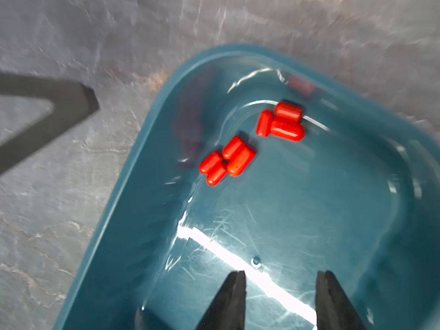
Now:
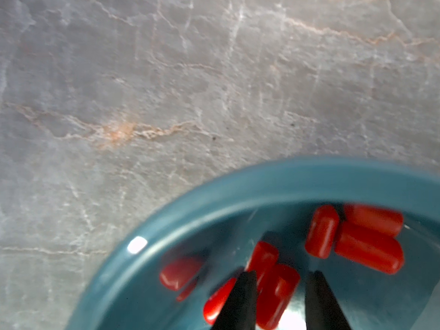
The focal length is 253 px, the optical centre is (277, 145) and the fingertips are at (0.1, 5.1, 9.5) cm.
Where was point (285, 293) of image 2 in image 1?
[247, 161]
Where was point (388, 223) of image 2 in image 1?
[296, 113]
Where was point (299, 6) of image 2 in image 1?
[254, 8]
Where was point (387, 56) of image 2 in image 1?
[299, 32]
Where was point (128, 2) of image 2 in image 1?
[166, 10]
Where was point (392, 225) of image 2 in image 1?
[298, 114]
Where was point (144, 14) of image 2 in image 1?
[175, 16]
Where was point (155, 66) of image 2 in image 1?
[180, 43]
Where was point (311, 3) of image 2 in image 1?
[260, 7]
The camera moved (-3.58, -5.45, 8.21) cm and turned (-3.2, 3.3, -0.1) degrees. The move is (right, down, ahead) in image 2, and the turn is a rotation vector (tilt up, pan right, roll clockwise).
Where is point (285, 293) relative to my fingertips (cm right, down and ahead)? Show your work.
Same point in image 1: (247, 161)
Lens distortion: small
With the camera's turn undone = (247, 161) rotated by (3.2, -3.3, 0.1) degrees = (232, 147)
Parallax in y = 147 - 293 = -146 px
Pixels from centre = 147 - 145 = 2 px
Depth = (focal length × move down - pixels from centre × move ahead) / parallax = (253 × (-5.45) - 2 × 8.21) / (-146) = (-1378.85 - 16.42) / (-146) = -1395.27 / (-146) = 9.6 cm
Right of the camera ≈ 0.3 cm
Down from the camera ≈ 5.2 cm
Offset = (right, down, depth) - fingertips = (0.3, 5.2, 9.6) - (0.1, 5.1, 9.5) = (0.2, 0.1, 0.1) cm
Between the fingers? yes
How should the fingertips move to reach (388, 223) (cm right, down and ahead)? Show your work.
Same point in image 1: (296, 113)
Lens distortion: small
With the camera's turn undone = (296, 113) rotated by (3.2, -3.3, 0.1) degrees = (282, 99)
Parallax in y = 99 - 223 = -124 px
Pixels from centre = 99 - 145 = -46 px
Depth = (focal length × move down - pixels from centre × move ahead) / parallax = (253 × (-5.45) - (-46) × 8.21) / (-124) = (-1378.85 - (-377.66)) / (-124) = -1001.19 / (-124) = 8.1 cm
Right of the camera ≈ 3.5 cm
Down from the camera ≈ 2.3 cm
Offset = (right, down, depth) - fingertips = (3.5, 2.3, 8.1) - (0.1, 5.1, 9.5) = (3.4, -2.8, -1.4) cm
Between the fingers? no
